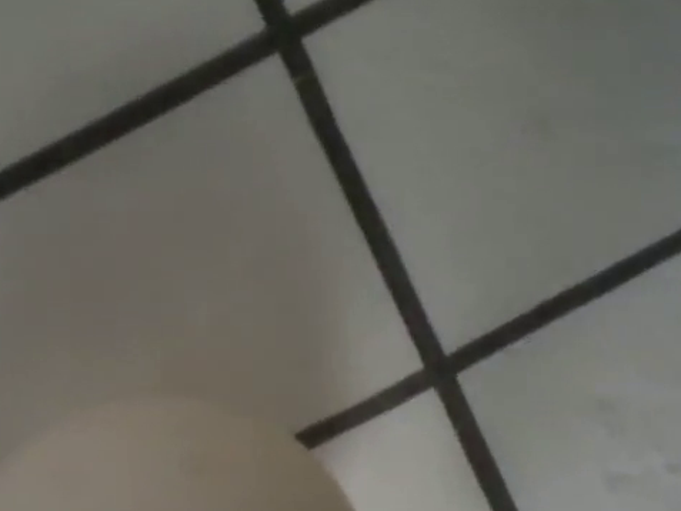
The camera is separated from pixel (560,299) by 14.1 centimetres.
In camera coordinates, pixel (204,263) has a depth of 12.9 centimetres.
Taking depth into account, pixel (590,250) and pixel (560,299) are 0.6 centimetres apart.
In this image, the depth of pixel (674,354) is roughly 14.4 centimetres.
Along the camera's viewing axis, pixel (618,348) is 14.2 centimetres out.
